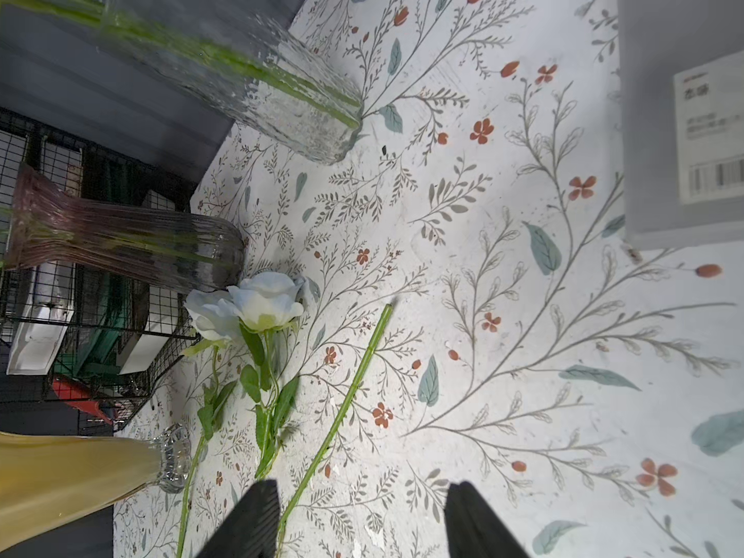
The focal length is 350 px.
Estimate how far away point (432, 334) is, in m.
0.249
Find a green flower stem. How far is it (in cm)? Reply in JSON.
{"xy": [388, 309], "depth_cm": 26.5}
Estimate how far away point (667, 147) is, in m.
0.150
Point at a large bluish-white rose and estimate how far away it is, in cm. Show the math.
Location: (264, 296)
Endpoints: (235, 312), (298, 289)
Span in the image = √((298 − 235)² + (312 − 289)²) = 67 px
Physical span ≈ 6.4 cm
Depth = focal length × physical span / span in the image = 350 × 6.4 / 67 = 33.4 cm
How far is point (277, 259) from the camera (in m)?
0.400
